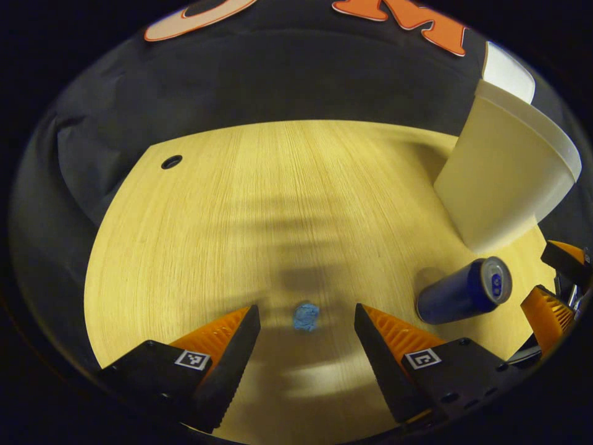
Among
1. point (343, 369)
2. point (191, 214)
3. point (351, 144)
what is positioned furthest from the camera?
point (351, 144)

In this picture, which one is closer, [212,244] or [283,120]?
[212,244]

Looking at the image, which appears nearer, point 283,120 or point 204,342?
point 204,342

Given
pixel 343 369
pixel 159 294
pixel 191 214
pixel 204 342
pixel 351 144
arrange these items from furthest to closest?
pixel 351 144 → pixel 191 214 → pixel 159 294 → pixel 343 369 → pixel 204 342

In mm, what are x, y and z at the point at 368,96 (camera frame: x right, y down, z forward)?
(164, -337, 353)

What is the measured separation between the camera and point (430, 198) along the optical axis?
275mm

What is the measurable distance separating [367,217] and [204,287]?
0.23m

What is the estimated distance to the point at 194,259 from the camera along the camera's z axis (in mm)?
217

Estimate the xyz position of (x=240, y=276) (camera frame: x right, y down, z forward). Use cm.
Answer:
(-6.3, 6.8, 20.6)

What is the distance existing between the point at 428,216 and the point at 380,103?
34.1 cm

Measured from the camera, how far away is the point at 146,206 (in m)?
0.27

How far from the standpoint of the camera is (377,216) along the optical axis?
0.832ft

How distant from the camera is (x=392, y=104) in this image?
14.55 inches

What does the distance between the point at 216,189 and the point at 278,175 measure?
3.93 inches

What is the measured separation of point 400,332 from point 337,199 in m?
0.21

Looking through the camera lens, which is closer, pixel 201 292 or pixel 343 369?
pixel 343 369

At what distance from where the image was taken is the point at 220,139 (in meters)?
0.38

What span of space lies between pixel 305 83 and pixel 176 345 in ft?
1.60

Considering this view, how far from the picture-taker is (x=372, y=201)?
0.880 ft

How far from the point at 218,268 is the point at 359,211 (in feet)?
0.65

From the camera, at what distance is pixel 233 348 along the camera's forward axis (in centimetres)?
8.7

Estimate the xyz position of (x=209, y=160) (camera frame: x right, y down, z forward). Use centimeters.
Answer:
(-16.6, -13.4, 33.4)

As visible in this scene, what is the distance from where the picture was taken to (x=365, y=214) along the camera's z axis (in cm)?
25.5
